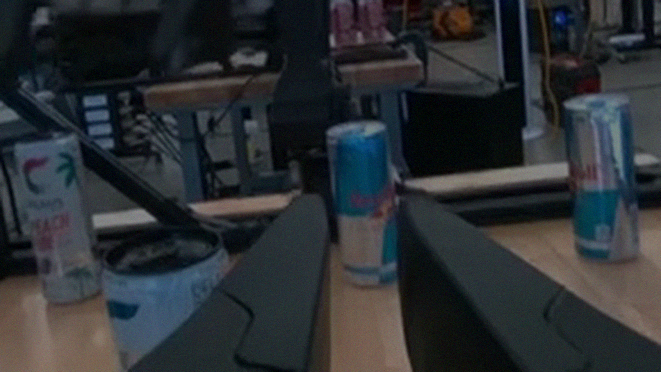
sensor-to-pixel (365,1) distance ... 2.27 metres
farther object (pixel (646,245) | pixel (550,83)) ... pixel (550,83)
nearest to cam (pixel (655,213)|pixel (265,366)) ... pixel (265,366)
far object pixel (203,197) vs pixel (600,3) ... pixel (600,3)
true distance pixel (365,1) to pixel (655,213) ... 1.65 metres
